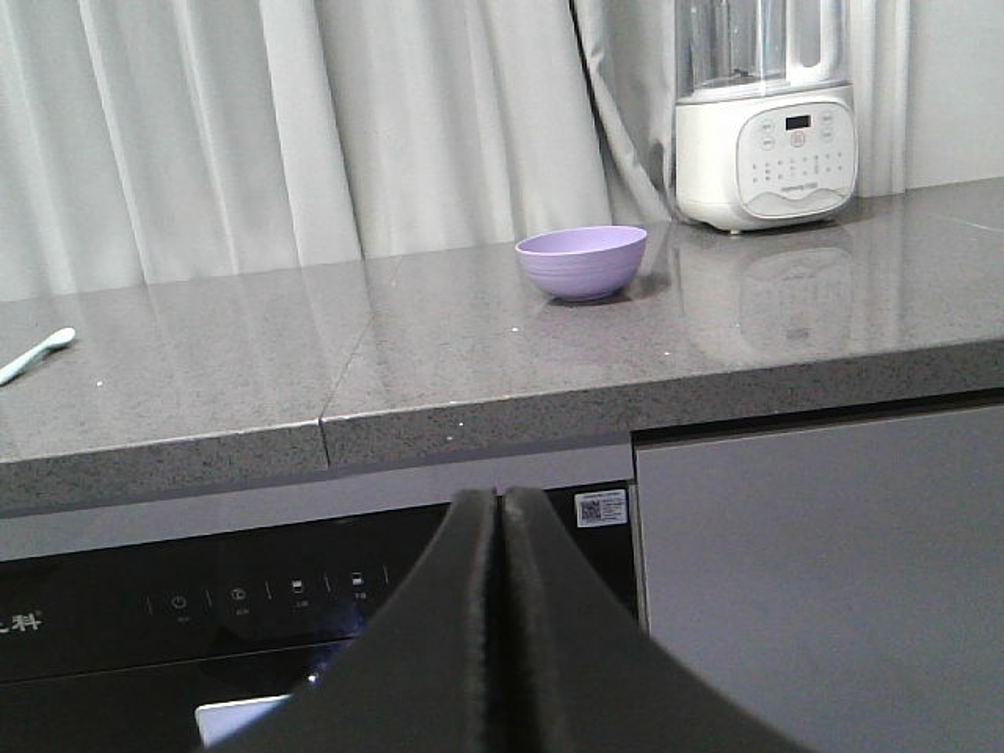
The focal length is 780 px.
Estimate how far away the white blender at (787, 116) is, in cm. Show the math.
True span ~ 21.4 cm
Opposite edges: (676, 116), (852, 116)
Apparent span = 852 - 676 = 176 px
Depth = focal length * true span / apparent span = 780 * 21.4 / 176 = 94.8 cm
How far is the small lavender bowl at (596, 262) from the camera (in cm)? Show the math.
True span ~ 11.5 cm
Opposite edges: (523, 268), (640, 259)
Apparent span = sqrt((640 - 523)**2 + (268 - 259)**2) = 117 px
Depth = focal length * true span / apparent span = 780 * 11.5 / 117 = 76.7 cm
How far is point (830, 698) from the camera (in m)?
0.686
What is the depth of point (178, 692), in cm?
66.2
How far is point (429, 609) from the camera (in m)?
0.083
